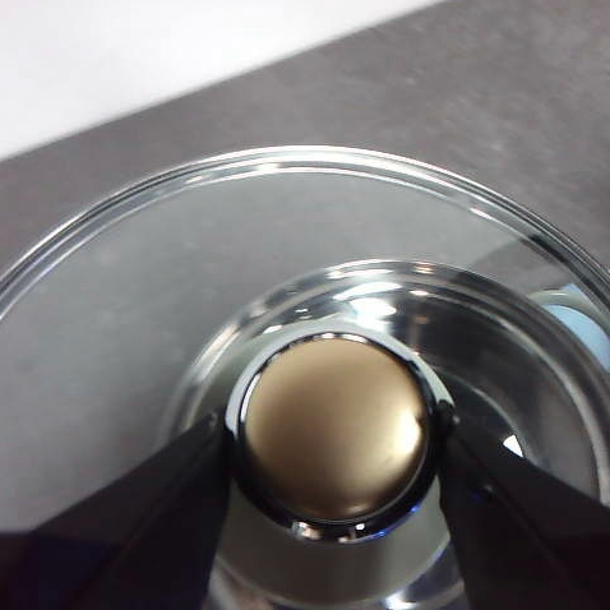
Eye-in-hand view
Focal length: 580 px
- What width must the gripper clear to close on the gold-capped knob located at (337, 409)?
- 3.5 cm
- How much distance lies between the lid located at (56, 386) and the gold-capped knob located at (337, 409), point to point?
- 43.3 cm
